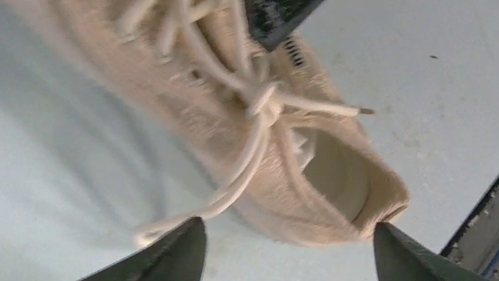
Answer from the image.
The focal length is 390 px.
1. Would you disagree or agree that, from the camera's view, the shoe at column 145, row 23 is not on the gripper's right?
Agree.
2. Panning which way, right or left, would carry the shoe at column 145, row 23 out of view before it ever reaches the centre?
Right.
